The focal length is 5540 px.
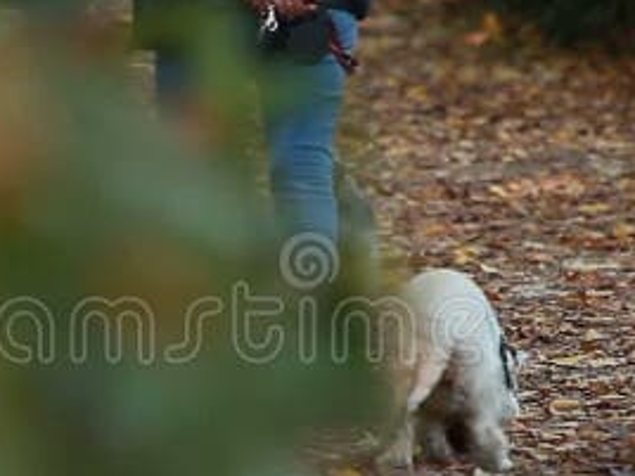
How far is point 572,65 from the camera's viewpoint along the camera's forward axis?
86.8 feet

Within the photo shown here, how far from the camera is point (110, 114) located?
601 centimetres

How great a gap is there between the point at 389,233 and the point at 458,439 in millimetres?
7328

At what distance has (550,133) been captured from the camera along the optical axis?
23.9 metres

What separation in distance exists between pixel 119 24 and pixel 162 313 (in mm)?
740

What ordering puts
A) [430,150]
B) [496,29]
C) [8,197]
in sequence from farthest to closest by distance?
[496,29], [430,150], [8,197]

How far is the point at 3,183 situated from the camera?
18.5ft

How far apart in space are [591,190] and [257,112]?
47.7 feet

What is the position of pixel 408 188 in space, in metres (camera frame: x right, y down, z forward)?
(0.36, -0.20, 22.16)

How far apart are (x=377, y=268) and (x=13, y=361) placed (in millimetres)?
1902

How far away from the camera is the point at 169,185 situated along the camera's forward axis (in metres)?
5.87

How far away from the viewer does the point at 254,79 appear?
6.46 m

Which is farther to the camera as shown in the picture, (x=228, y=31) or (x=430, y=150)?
(x=430, y=150)

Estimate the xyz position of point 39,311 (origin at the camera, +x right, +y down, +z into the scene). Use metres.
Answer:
(-0.29, 0.08, 5.67)

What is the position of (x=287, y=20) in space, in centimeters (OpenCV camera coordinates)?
(-7, -52, 1326)

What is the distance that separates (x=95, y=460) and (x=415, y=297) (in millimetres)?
6942

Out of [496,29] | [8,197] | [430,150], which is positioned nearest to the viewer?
[8,197]

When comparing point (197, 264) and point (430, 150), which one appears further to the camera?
point (430, 150)

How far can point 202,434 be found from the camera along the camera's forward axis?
569 centimetres

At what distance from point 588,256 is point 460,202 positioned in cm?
216

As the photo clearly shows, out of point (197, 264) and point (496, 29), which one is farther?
point (496, 29)

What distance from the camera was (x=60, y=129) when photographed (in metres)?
5.84

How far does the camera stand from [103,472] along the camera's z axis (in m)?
5.58
